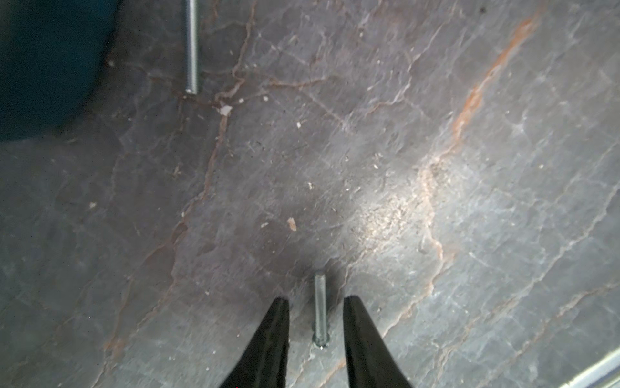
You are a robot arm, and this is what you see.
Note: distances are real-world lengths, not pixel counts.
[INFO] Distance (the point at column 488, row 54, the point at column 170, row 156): 14 centimeters
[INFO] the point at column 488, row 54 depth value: 9 centimeters
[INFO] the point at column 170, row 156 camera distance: 9 centimeters
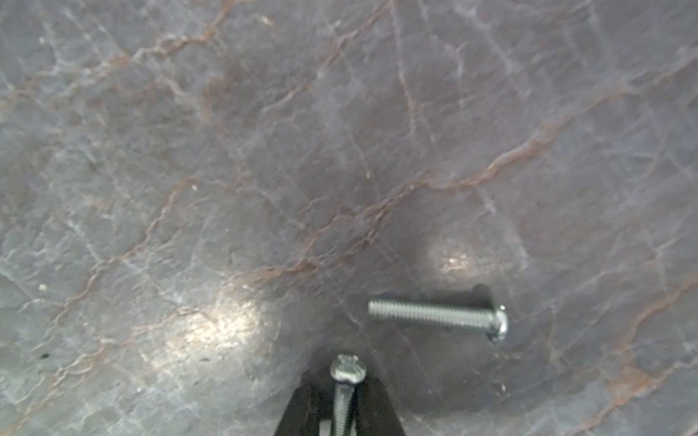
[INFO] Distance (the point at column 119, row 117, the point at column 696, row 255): 14 centimeters
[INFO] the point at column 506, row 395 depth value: 10 centimeters
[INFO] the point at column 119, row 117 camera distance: 8 centimeters
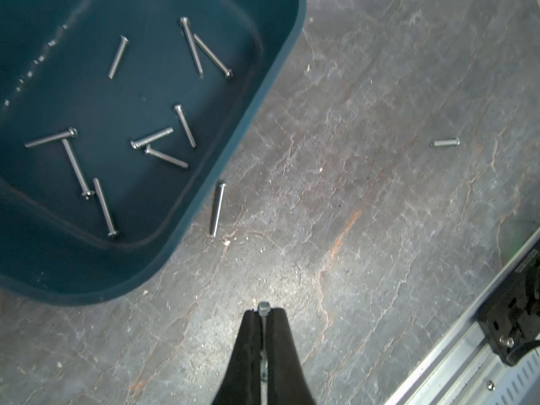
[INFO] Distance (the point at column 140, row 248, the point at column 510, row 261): 42 centimeters
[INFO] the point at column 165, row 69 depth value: 18 centimeters
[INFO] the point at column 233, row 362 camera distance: 7 centimeters
